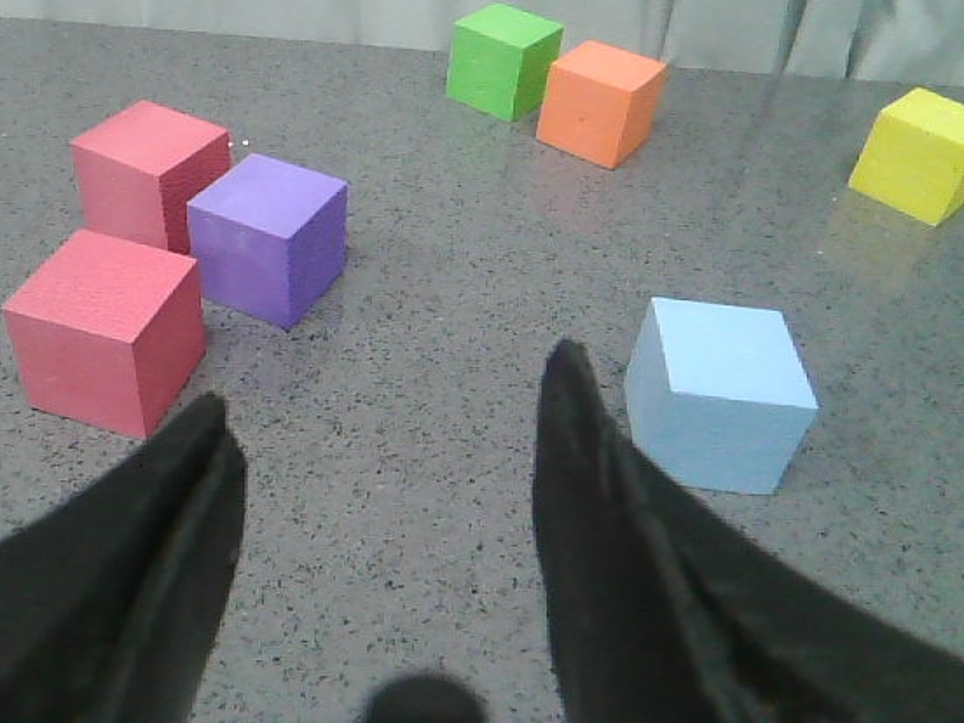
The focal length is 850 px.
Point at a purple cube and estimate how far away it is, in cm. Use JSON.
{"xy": [268, 226], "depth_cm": 41.7}
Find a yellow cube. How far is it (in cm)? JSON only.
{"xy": [912, 163], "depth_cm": 56.3}
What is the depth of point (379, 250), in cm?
50.8
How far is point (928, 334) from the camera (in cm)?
48.1
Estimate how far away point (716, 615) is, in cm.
7.1
